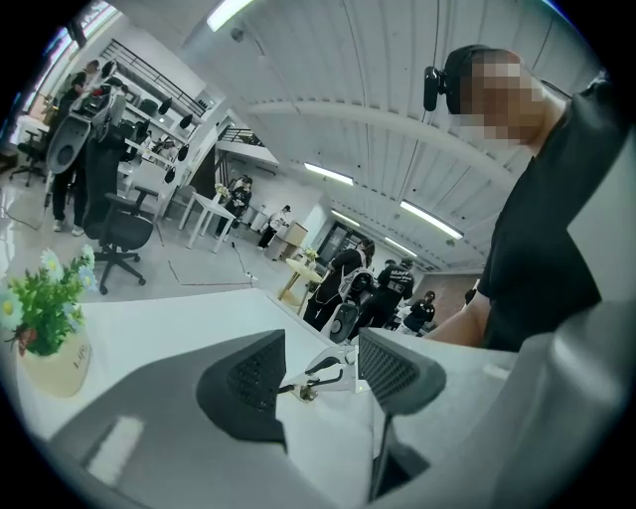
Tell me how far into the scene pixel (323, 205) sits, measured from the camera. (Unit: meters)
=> 4.330 m
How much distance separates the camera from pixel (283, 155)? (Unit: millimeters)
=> 3747 mm
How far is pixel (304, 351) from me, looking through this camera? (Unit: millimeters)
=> 456 mm
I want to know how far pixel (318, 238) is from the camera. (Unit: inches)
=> 174.2 in
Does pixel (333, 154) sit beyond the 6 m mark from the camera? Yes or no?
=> no
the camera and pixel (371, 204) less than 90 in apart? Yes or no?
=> no
